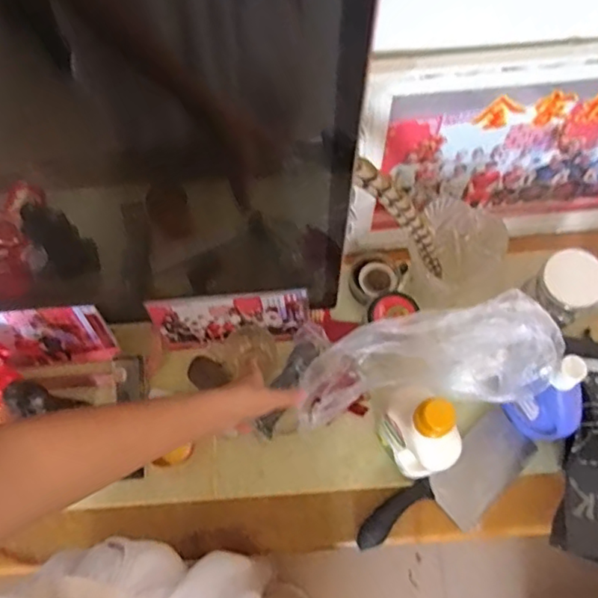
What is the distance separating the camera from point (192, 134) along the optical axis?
983 millimetres

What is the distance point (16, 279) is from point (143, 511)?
399 mm

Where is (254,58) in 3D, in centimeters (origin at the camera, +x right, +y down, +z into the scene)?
(-7.0, -38.1, 90.9)

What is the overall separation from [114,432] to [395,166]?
1.668ft

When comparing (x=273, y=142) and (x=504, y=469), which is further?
(x=273, y=142)

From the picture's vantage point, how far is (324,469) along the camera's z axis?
816 mm

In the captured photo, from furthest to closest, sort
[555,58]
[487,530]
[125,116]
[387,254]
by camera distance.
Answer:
[125,116]
[387,254]
[487,530]
[555,58]

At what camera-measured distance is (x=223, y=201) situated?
35.29 inches

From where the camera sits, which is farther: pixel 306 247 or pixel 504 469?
pixel 306 247

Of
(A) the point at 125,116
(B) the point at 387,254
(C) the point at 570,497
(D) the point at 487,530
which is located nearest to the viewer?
(C) the point at 570,497

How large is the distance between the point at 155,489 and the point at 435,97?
62.9 centimetres

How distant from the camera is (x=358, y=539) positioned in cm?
77.7

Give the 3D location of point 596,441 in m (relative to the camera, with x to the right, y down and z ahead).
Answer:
(0.385, 0.184, 0.743)

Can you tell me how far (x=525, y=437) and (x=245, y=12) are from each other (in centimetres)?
74.2

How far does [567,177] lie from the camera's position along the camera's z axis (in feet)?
2.666

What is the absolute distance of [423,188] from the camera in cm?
80.3

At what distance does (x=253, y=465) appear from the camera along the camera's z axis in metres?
0.828

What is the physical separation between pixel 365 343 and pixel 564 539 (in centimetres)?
34.5

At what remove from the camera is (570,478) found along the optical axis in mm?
721

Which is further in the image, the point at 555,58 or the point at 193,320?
the point at 193,320

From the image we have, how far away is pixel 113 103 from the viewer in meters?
1.012

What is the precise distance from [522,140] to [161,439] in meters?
0.573

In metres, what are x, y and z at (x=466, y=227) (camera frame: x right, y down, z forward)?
(0.213, -0.091, 0.731)
